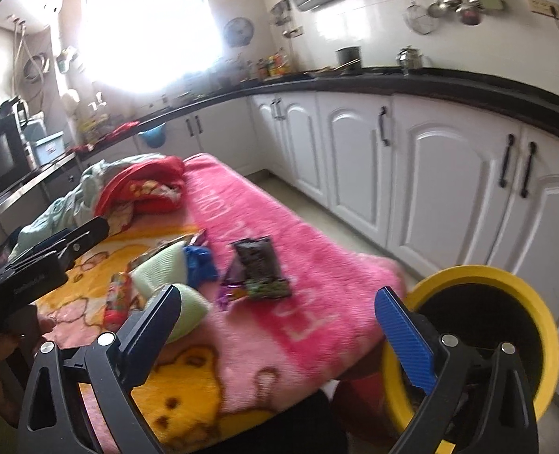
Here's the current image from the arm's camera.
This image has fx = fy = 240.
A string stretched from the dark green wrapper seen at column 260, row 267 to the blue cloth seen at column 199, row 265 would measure 99 millimetres.
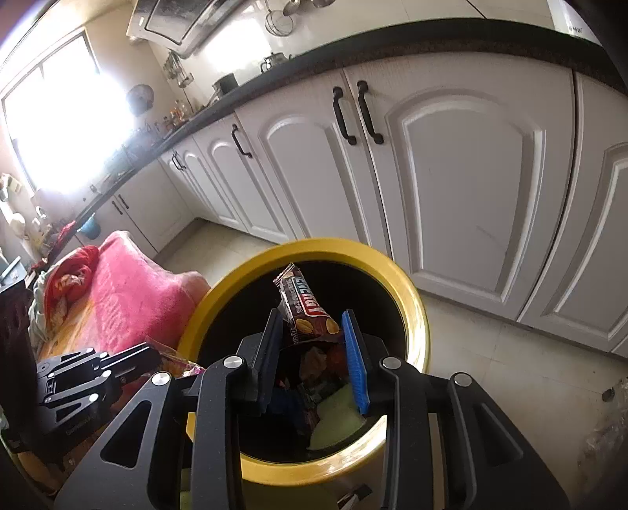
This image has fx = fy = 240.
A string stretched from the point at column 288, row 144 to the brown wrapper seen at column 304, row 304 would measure 555 millimetres.
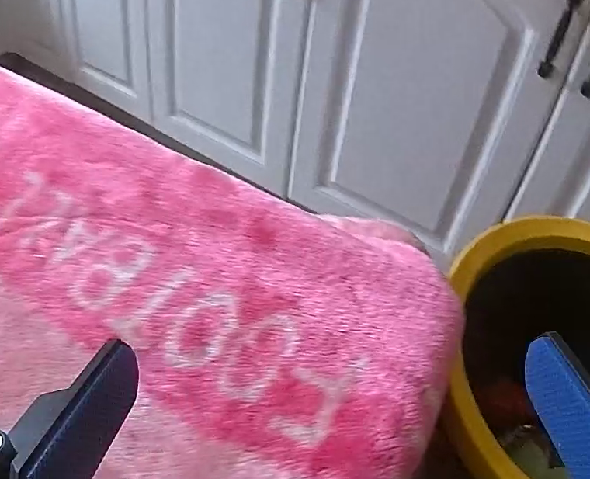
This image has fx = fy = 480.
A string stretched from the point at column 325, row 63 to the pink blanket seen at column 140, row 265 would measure 589 millimetres.
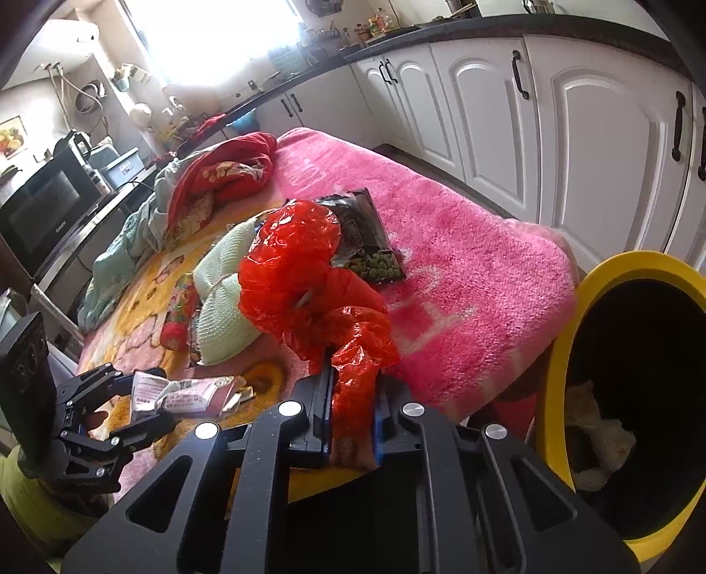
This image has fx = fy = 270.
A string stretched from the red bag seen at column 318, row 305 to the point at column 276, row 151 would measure 612 millimetres.
